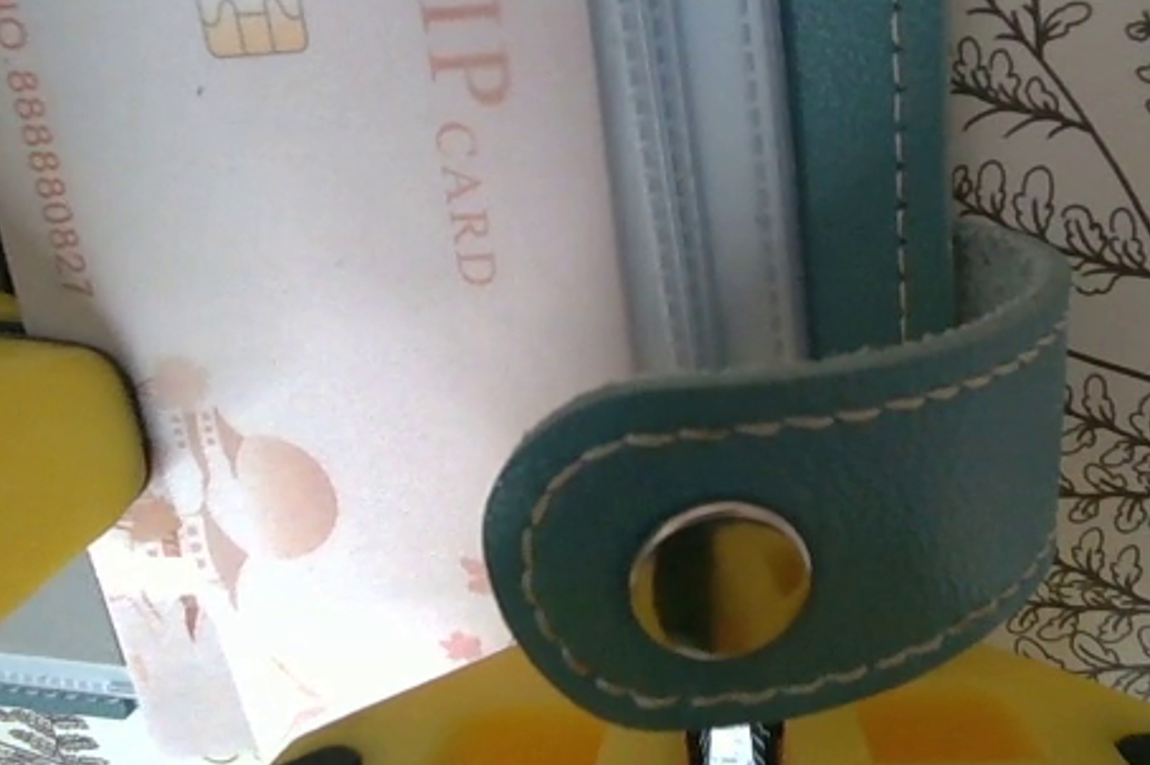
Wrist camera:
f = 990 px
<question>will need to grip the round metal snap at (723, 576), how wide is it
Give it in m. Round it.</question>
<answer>0.01 meters</answer>
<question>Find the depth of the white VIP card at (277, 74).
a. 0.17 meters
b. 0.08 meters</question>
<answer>b</answer>
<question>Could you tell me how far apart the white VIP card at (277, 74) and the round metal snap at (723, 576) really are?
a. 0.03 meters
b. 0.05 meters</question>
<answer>b</answer>
